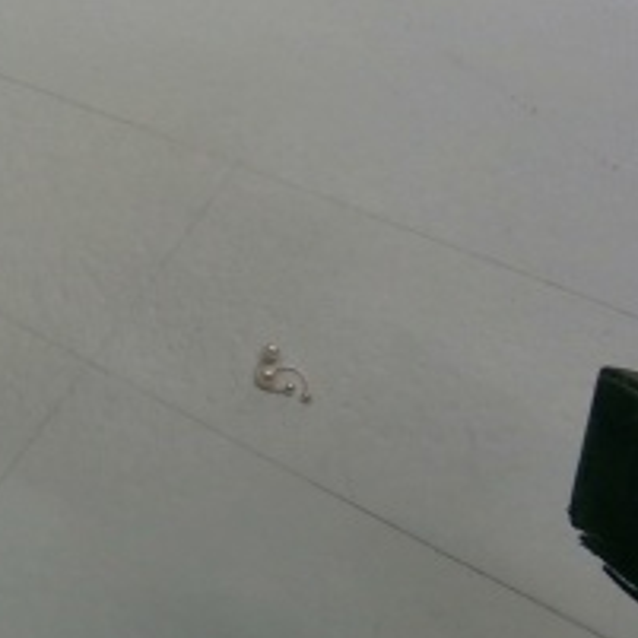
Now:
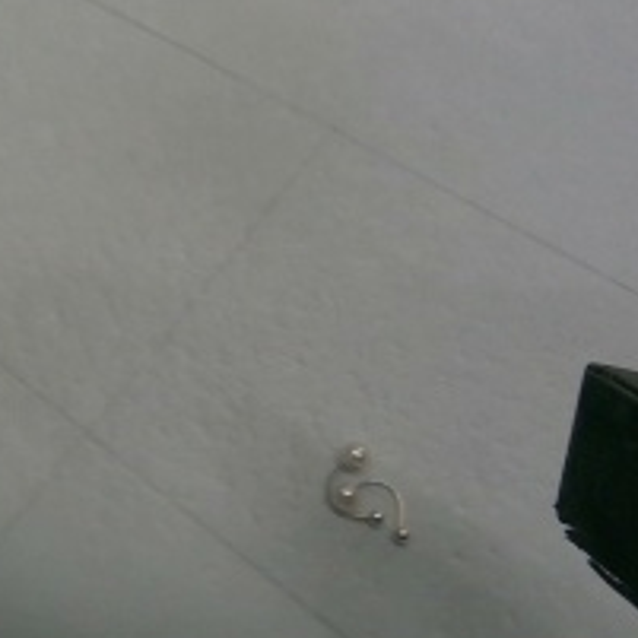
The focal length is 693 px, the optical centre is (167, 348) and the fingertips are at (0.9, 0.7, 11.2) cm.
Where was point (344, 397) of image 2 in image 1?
[261, 321]
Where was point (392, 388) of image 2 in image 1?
[291, 312]
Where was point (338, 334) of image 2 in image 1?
[253, 284]
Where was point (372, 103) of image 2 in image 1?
[260, 146]
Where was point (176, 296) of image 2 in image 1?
[142, 273]
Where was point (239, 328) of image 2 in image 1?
[187, 288]
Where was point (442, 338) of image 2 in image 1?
[321, 279]
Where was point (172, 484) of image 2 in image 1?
[152, 386]
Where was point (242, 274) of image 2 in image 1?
[186, 256]
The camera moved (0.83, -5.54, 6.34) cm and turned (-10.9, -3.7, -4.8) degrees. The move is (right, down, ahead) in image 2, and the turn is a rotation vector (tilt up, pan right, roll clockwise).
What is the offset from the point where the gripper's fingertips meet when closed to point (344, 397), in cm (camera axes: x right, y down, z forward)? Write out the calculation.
In image 1: (261, 321)
Lens distortion: small
With the camera's turn undone = (261, 321) rotated by (10.9, 3.7, 4.8) degrees = (318, 196)
Parallax in y = 196 - 397 = -201 px
Pixels from centre = 196 - 348 = -152 px
Depth = (focal length × move down - pixels from centre × move ahead) / parallax = (693 × (-5.54) - (-152) × 6.34) / (-201) = (-3839.22 - (-963.68)) / (-201) = -2875.54 / (-201) = 14.3 cm
Right of the camera = (x - centre x) × depth / focal length = (344 - 167) × 14.3 / 693 = 3.7 cm
Down from the camera = (y - centre y) × depth / focal length = (397 - 348) × 14.3 / 693 = 1.0 cm
Offset = (right, down, depth) - fingertips = (3.7, 1.0, 14.3) - (0.9, 0.7, 11.2) = (2.8, 0.3, 3.1) cm
Between the fingers? no
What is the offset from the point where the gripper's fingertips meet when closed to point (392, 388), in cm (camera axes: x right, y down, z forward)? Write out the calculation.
In image 1: (291, 312)
Lens distortion: small
With the camera's turn undone = (291, 312) rotated by (10.9, 3.7, 4.8) degrees = (350, 189)
Parallax in y = 189 - 388 = -199 px
Pixels from centre = 189 - 348 = -159 px
Depth = (focal length × move down - pixels from centre × move ahead) / parallax = (693 × (-5.54) - (-159) × 6.34) / (-199) = (-3839.22 - (-1008.06)) / (-199) = -2831.16 / (-199) = 14.2 cm
Right of the camera = (x - centre x) × depth / focal length = (392 - 167) × 14.2 / 693 = 4.6 cm
Down from the camera = (y - centre y) × depth / focal length = (388 - 348) × 14.2 / 693 = 0.8 cm
Offset = (right, down, depth) - fingertips = (4.6, 0.8, 14.2) - (0.9, 0.7, 11.2) = (3.7, 0.1, 3.0) cm
Between the fingers? no
